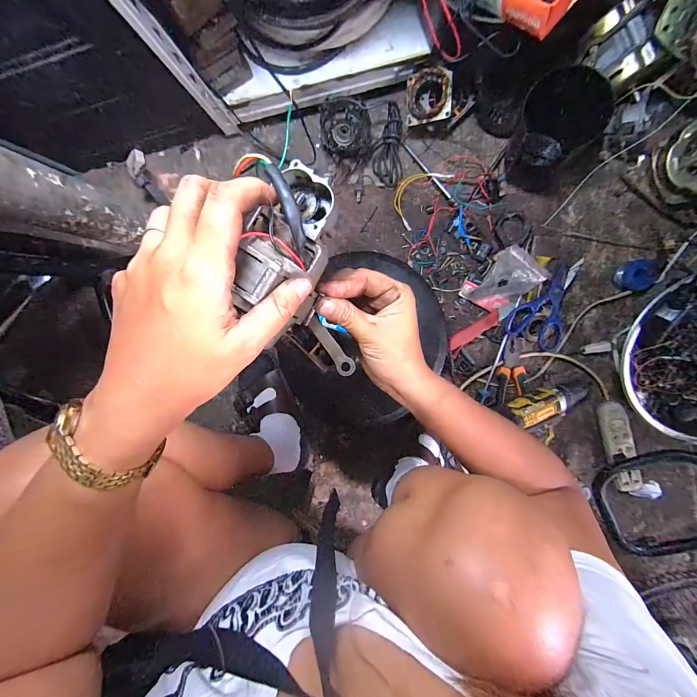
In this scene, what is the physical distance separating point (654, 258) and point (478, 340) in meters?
0.339

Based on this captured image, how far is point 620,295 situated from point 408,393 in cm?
57.1

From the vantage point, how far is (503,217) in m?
0.582

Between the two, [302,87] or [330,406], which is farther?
[330,406]

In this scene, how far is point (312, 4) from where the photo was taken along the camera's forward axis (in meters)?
0.428

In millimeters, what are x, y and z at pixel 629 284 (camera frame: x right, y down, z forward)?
(519, -118, 578)

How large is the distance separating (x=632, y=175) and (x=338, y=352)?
65.7 centimetres

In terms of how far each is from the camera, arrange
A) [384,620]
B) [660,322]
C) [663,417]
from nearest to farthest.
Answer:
[384,620] → [660,322] → [663,417]

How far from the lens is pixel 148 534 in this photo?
0.927 ft

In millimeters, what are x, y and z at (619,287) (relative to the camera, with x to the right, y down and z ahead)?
(505, -114, 583)

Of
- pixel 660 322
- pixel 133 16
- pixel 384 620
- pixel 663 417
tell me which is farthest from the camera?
pixel 663 417

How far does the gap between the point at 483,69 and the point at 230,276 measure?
629 mm

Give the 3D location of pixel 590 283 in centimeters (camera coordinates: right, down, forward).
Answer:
(46.1, -12.4, 59.7)

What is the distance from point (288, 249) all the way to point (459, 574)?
0.224 m

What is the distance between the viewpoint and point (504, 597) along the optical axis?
7.02 inches

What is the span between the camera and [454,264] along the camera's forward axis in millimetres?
605

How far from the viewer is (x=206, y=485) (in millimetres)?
352

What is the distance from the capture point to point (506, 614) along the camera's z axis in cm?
17.7

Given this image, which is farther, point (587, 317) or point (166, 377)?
point (587, 317)

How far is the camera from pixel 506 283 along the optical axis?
56.6 centimetres

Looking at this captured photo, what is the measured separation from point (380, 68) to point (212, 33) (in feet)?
0.848

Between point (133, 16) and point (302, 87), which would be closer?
point (133, 16)

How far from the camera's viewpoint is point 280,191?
18.4 centimetres
